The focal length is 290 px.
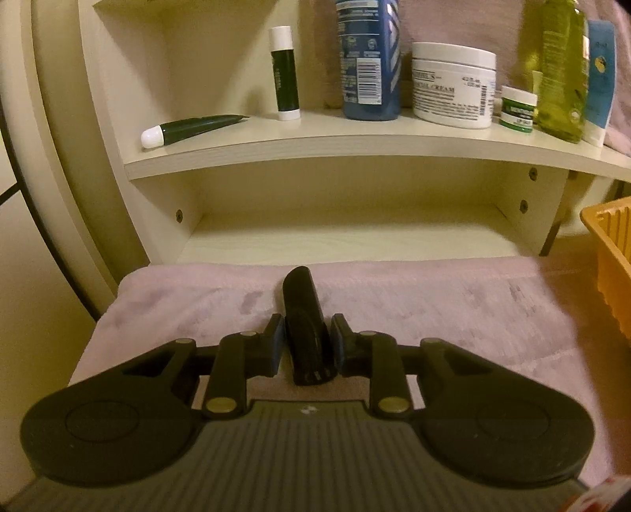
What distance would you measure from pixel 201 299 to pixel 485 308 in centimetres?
18.3

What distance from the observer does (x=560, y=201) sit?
0.163m

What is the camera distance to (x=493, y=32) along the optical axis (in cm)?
15.2

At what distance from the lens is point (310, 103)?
0.211 metres

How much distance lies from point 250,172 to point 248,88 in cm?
7.8

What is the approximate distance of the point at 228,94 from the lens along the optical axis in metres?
0.215

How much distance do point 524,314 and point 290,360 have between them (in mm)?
149

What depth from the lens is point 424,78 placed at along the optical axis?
155mm

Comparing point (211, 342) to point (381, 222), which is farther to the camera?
point (381, 222)

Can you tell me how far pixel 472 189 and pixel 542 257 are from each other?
100mm

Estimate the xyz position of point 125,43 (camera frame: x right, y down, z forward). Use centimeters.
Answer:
(-12.5, -14.0, 13.5)

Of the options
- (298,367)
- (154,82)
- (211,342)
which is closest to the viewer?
(298,367)

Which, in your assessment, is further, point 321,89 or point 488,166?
point 488,166

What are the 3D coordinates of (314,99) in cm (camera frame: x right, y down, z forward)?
(0.4, -11.7, 20.9)

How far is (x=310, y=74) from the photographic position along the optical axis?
0.652ft

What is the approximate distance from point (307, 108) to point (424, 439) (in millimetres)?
219

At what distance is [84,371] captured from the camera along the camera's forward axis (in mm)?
136

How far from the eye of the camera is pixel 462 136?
0.148m

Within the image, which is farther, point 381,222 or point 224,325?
point 381,222

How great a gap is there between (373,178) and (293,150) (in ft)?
0.389

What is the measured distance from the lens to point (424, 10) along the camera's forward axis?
0.151m

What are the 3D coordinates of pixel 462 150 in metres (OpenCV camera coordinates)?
(0.089, -0.057, 0.149)

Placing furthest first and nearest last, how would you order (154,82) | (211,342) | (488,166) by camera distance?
(488,166) → (154,82) → (211,342)
